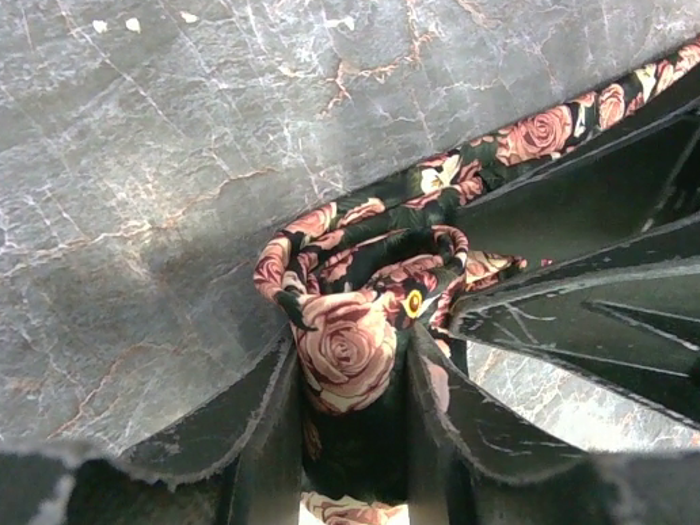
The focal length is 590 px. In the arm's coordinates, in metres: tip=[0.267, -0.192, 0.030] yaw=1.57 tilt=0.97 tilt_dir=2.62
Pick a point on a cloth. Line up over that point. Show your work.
Cloth: pixel (373, 296)
Spot straight below the gripper: (305, 320)
Gap right in the image ~ -0.016 m (measured parallel to the ground, though from here the point appears right of the landing spot)
Gap up in the image ~ 0.014 m
Image right, in the arm's axes = (cos(yaw), sin(yaw)) = (cos(1.57), sin(1.57)) = (0.001, 1.000)
Image up, in the arm's axes = (-sin(yaw), cos(yaw)) = (-1.000, 0.001)
Move = gap right * image right + gap up * image up = -0.016 * (0.001, 1.000) + 0.014 * (-1.000, 0.001) = (-0.014, -0.016) m
Goal = tip + move = (0.267, -0.192) + (-0.014, -0.016) = (0.253, -0.208) m
Distance to move = sqrt((-0.014)**2 + (-0.016)**2) = 0.021 m
Lined up before moving (within 0.02 m)? 0.021 >= 0.02, so no
